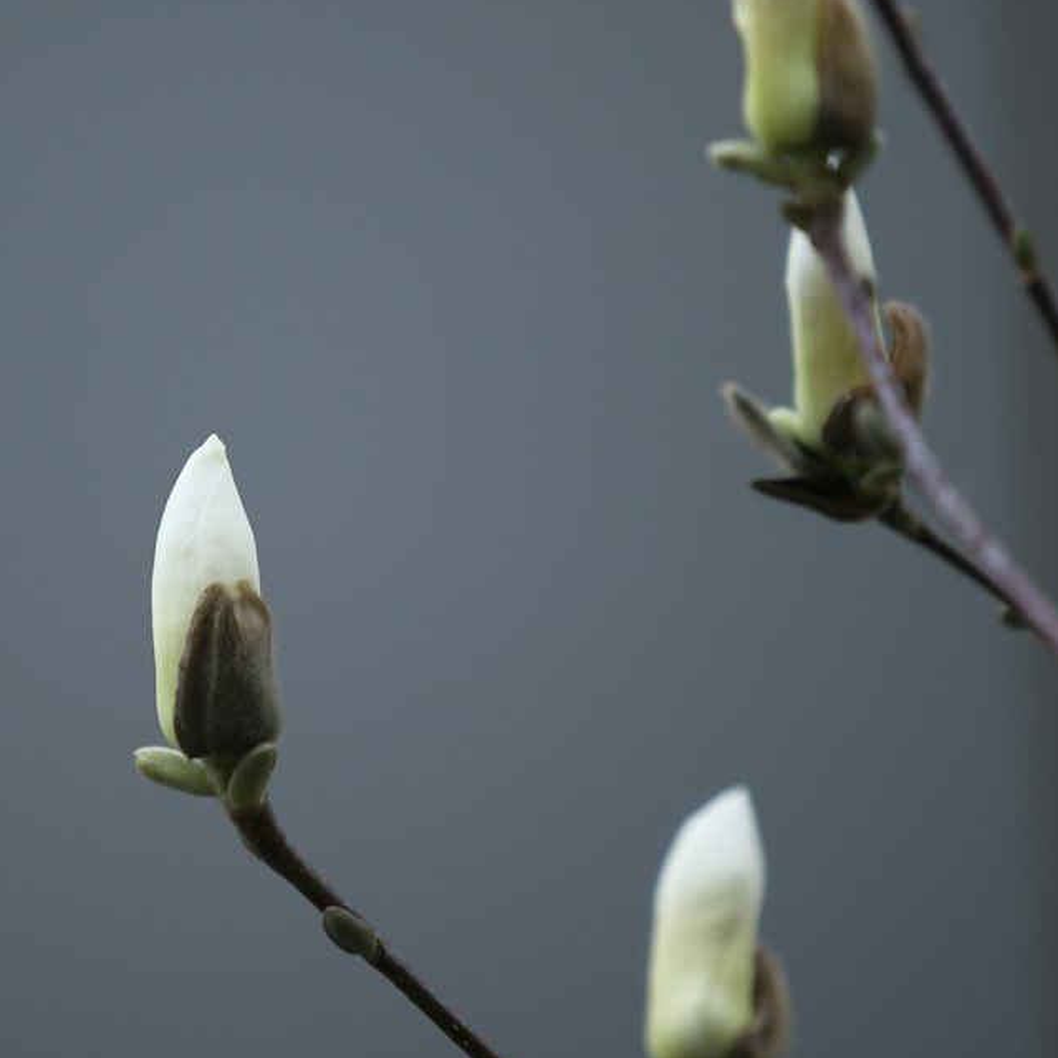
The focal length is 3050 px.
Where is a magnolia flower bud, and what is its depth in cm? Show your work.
Position in the image: (212, 618)
Edges: (204, 441), (222, 759)
Size in the image = √((222 − 204)² + (759 − 441)²) = 319 px
Actual size ≈ 3.5 cm
Depth = focal length × actual size ÷ size in the image = 3050 × 3.5 ÷ 319 = 33.5 cm
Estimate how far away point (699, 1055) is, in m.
0.390
